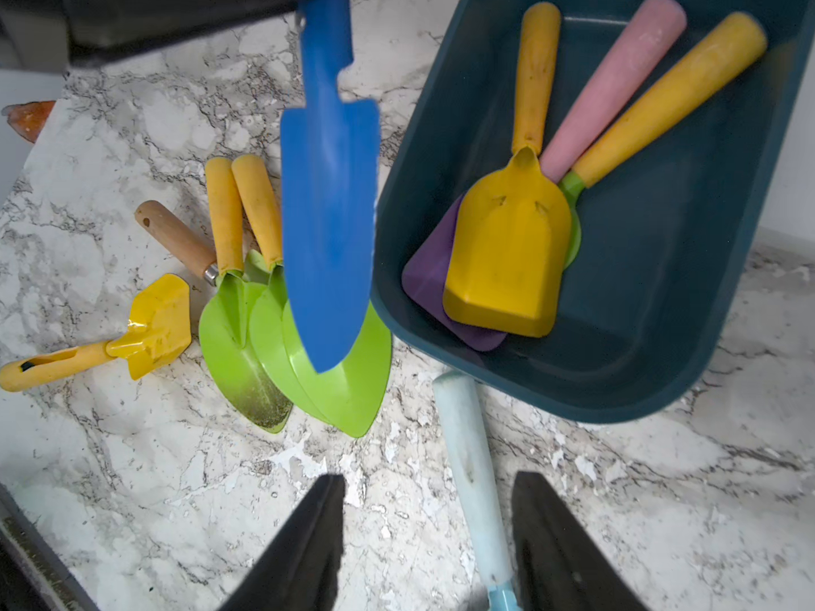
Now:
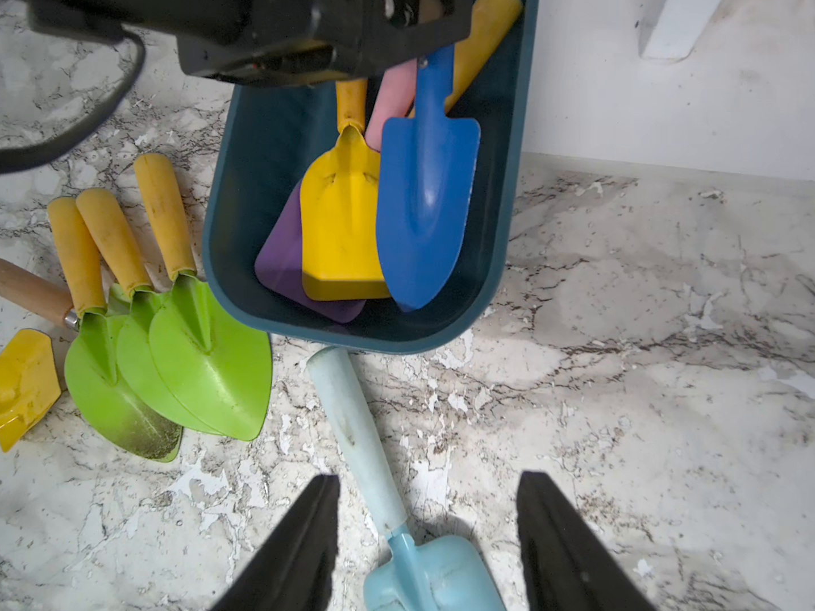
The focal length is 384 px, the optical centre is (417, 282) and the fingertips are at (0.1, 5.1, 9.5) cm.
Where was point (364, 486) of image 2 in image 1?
[475, 527]
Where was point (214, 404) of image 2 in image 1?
[331, 393]
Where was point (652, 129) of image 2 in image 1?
out of view
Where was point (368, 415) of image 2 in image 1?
[487, 453]
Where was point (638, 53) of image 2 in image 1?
out of view
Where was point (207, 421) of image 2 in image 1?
[320, 407]
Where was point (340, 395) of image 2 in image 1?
[465, 427]
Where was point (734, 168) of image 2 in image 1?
out of view
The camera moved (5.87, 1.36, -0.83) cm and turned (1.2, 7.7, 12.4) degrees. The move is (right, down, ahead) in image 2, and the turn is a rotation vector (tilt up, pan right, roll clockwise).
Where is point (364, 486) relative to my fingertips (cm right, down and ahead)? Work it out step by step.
Same point in image 1: (475, 527)
Lens distortion: small
Corrected for the turn = (475, 527) rotated by (-1.2, -7.7, -12.4) degrees = (475, 521)
Parallax in x = 475 - 364 = 111 px
Pixels from centre = 475 - 417 = 58 px
Depth = (focal length × move right - pixels from centre × move ahead) / parallax = (384 × 5.87 - 58 × (-0.83)) / 111 = (2254.08 - (-48.14)) / 111 = 2302.22 / 111 = 20.7 cm
Right of the camera ≈ -2.9 cm
Down from the camera ≈ 10.3 cm
From the fingertips = (right, down, depth) - fingertips = (-2.9, 10.3, 20.7) - (0.1, 5.1, 9.5) = (-3.0, 5.2, 11.2) cm
Between the fingers? no
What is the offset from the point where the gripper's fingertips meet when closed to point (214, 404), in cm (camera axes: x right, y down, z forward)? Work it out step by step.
Same point in image 1: (331, 393)
Lens distortion: small
Corrected for the turn = (331, 393) rotated by (-1.2, -7.7, -12.4) degrees = (303, 428)
Parallax in x = 303 - 214 = 89 px
Pixels from centre = 303 - 417 = -114 px
Depth = (focal length × move right - pixels from centre × move ahead) / parallax = (384 × 5.87 - (-114) × (-0.83)) / 89 = (2254.08 - 94.62) / 89 = 2159.46 / 89 = 24.3 cm
Right of the camera ≈ -12.9 cm
Down from the camera ≈ 7.3 cm
From the fingertips = (right, down, depth) - fingertips = (-12.9, 7.3, 24.3) - (0.1, 5.1, 9.5) = (-13.0, 2.2, 14.8) cm
Between the fingers? no
